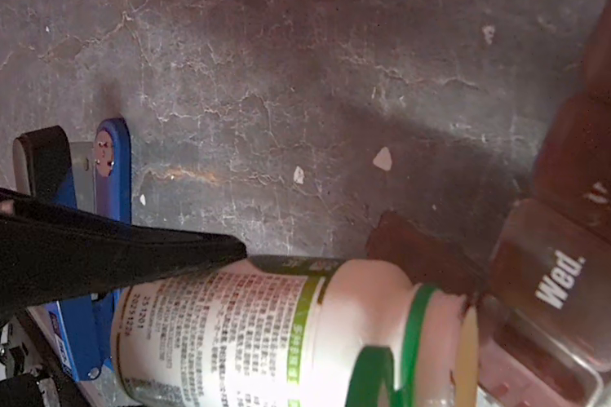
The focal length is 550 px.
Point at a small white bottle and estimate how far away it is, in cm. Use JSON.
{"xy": [241, 343], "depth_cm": 14.7}
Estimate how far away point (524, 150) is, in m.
0.17
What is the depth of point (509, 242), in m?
0.15
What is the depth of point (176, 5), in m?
0.31
